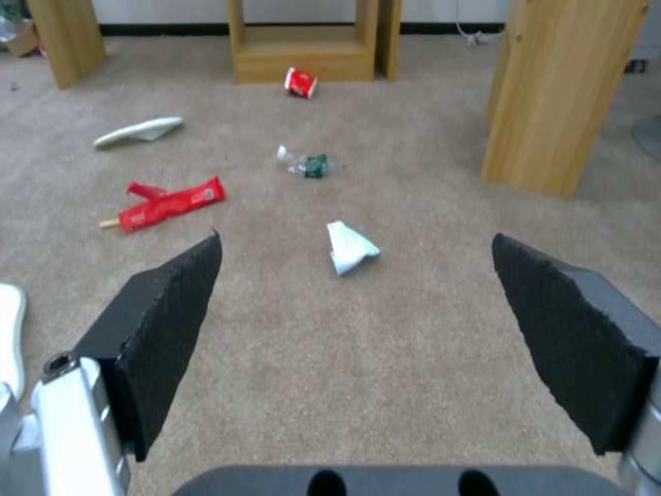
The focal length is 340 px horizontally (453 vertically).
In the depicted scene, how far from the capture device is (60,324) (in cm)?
60.7

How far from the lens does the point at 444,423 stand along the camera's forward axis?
50.8 centimetres

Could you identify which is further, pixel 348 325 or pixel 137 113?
pixel 137 113

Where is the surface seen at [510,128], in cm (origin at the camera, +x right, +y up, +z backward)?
(47.1, 23.1, -86.1)

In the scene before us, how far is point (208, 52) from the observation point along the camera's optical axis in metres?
1.67

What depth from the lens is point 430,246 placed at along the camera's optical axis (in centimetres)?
76.5

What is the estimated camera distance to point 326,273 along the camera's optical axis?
2.310 feet

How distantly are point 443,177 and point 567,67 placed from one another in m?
0.34

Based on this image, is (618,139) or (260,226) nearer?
(260,226)

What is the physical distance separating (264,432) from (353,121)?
886 mm

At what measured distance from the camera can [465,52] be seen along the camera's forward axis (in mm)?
1765

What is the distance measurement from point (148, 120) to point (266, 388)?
3.121ft

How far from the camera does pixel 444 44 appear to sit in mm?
1855

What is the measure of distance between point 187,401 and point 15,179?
0.81 m

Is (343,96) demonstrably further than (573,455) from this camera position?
Yes

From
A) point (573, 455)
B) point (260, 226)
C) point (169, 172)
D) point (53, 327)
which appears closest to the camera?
point (573, 455)

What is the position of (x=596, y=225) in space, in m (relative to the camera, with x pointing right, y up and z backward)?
(0.672, 0.039, -0.827)

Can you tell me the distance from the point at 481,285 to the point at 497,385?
185mm

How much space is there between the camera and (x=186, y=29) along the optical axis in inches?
72.71

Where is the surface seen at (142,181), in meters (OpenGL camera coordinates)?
(-0.518, 0.134, -0.911)

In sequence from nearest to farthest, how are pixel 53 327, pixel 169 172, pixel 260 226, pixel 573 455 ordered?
1. pixel 573 455
2. pixel 53 327
3. pixel 260 226
4. pixel 169 172

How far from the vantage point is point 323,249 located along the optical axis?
751 mm

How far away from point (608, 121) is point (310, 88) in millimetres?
1124
